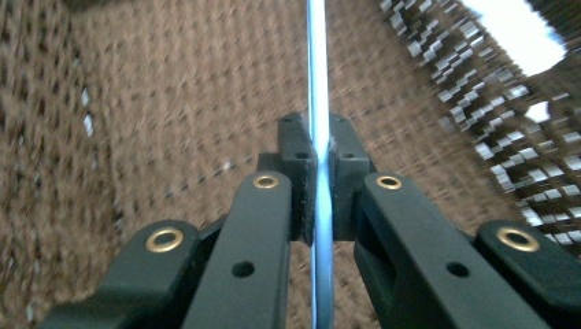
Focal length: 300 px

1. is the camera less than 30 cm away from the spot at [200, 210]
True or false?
true
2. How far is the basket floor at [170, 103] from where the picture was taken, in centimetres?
approximately 21.0 cm
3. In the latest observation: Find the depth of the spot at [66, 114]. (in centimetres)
approximately 16.6 cm
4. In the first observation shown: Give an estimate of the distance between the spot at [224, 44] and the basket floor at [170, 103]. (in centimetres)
approximately 6.4 cm
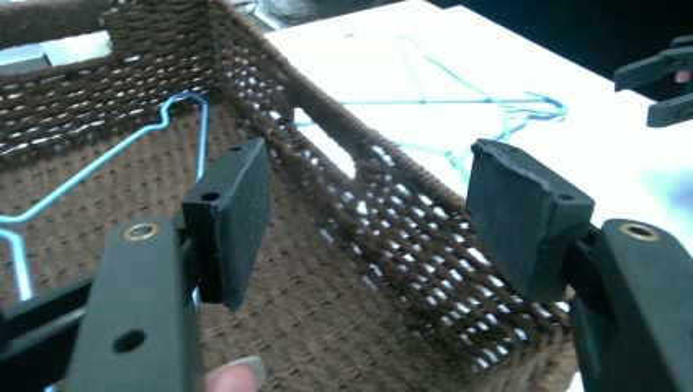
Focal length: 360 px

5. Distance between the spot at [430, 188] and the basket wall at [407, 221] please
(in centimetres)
approximately 3.3 cm
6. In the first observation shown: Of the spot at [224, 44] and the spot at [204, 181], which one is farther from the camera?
the spot at [224, 44]
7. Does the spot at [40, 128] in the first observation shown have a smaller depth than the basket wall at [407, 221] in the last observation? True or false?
true
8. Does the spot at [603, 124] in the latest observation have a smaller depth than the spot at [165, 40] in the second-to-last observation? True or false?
false
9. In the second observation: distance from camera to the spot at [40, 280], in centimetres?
approximately 23.8 cm
